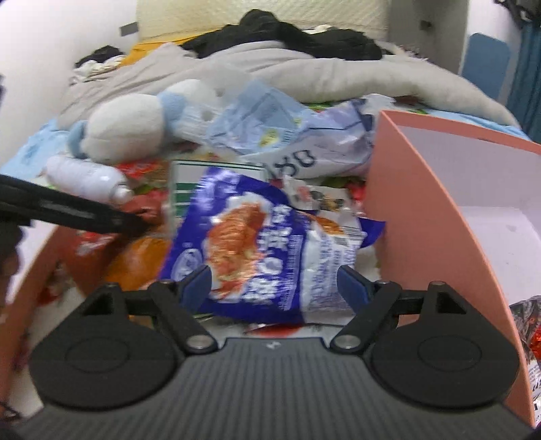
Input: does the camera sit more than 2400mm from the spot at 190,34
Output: No.
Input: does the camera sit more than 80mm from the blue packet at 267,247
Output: Yes.
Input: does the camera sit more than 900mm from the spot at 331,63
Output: No.
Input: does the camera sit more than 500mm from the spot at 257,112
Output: No.
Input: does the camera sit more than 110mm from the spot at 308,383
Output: No.
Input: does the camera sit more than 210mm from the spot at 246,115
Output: Yes.
